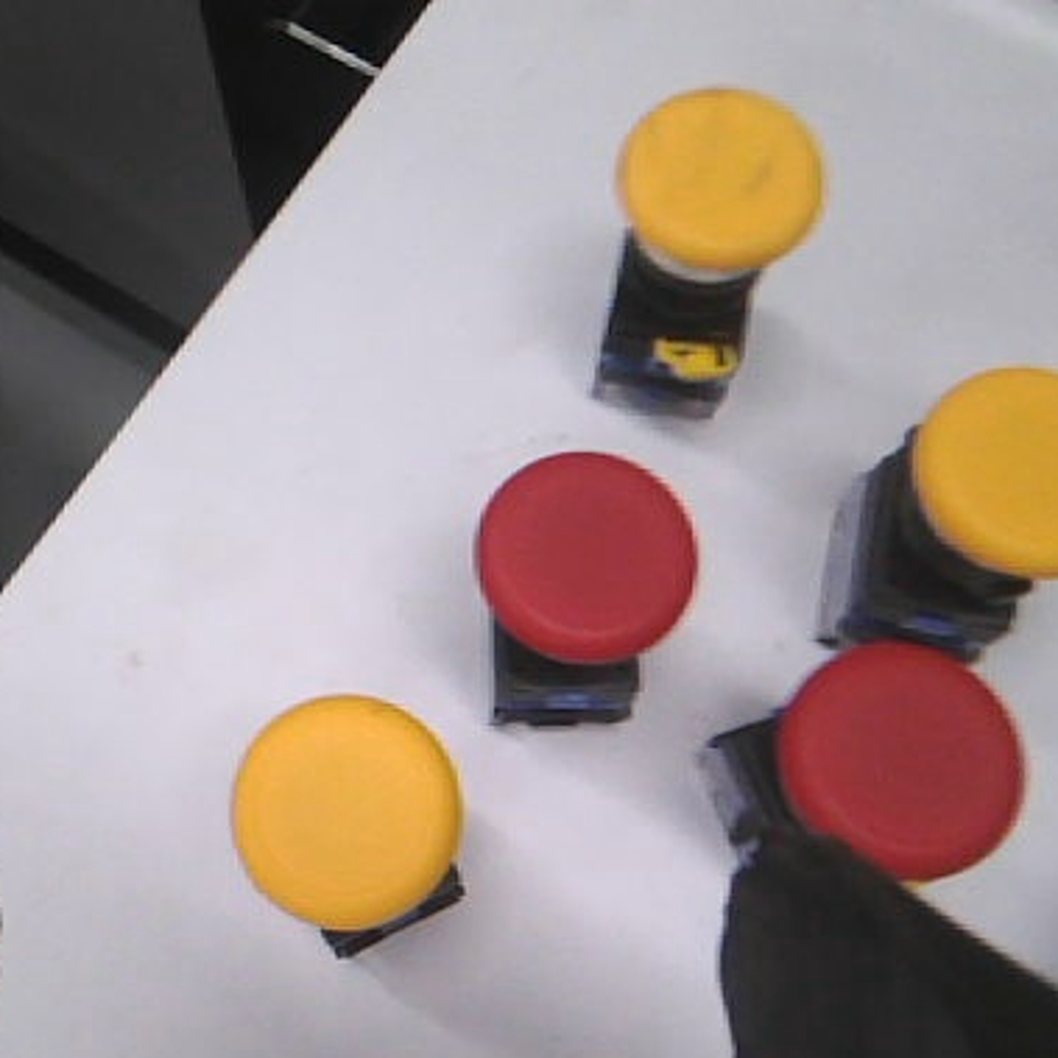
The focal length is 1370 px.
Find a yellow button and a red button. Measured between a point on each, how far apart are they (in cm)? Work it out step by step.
Yellow button: at (350, 810), depth ~ 22.4 cm
Red button: at (587, 542), depth ~ 23.5 cm
Offset in the image plane ~ 6.0 cm
Depth offset = 23.5 - 22.4 = 1.1 cm
Distance = sqrt(offset in the image plane**2 + depth offset**2) = sqrt(6.0**2 + 1.1**2) = 6.1 cm
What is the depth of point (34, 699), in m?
0.309
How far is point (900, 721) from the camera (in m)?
0.225
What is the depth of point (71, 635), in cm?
31.3
